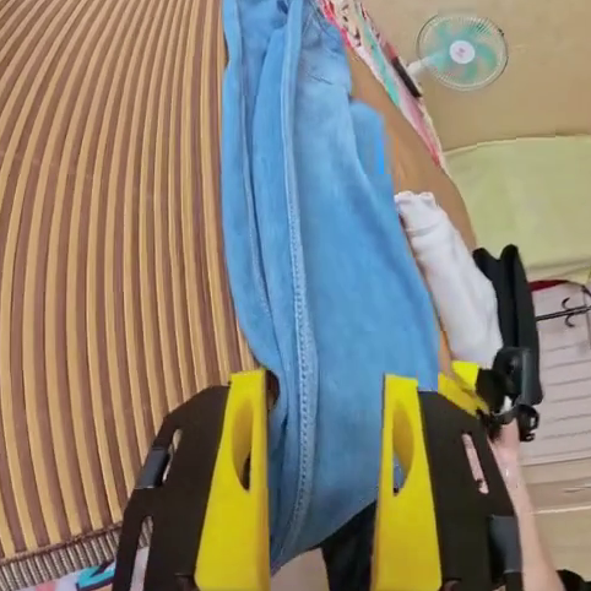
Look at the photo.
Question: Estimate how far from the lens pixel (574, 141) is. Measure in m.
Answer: 1.658 m

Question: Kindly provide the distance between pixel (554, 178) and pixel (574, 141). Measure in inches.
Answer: 12.8 in

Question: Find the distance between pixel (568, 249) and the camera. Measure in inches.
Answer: 65.0 in

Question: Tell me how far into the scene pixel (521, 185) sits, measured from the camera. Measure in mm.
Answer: 1802 mm

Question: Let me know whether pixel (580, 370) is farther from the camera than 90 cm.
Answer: yes

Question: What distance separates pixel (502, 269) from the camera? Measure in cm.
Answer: 71.5 cm

